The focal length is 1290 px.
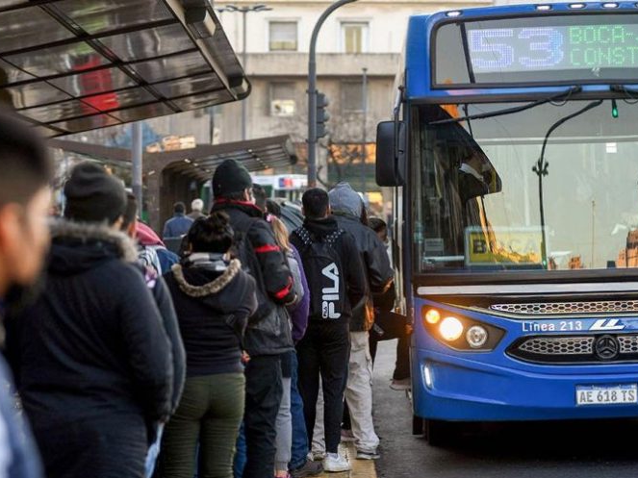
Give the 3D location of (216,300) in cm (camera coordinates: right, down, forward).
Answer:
(-48, 29, 602)

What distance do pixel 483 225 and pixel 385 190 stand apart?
4966cm

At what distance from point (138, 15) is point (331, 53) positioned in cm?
5311

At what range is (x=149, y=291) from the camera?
446 cm

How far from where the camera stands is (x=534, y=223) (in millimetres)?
8824

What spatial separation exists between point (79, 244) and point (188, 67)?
24.2ft

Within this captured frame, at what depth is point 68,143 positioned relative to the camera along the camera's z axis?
831 inches

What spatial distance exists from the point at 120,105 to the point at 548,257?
19.4 feet

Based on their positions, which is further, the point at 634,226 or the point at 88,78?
the point at 88,78

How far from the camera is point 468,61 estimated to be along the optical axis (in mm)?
9068

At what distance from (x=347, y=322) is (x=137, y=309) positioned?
446cm

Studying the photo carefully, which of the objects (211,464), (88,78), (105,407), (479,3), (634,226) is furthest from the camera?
(479,3)

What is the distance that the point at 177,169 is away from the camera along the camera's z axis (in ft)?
86.6

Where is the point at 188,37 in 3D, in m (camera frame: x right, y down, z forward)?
(-1.02, -1.57, 10.10)

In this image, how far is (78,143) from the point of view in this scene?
21651 millimetres

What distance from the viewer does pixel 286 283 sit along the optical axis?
7.09 m

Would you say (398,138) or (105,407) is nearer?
(105,407)

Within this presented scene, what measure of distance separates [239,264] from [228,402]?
659mm

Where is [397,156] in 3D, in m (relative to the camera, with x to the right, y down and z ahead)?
(0.54, -0.57, 8.93)

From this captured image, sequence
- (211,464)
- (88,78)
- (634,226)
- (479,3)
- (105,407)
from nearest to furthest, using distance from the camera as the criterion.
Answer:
(105,407)
(211,464)
(634,226)
(88,78)
(479,3)

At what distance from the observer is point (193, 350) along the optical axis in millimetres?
5998

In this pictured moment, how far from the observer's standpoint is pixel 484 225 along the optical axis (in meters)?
8.85
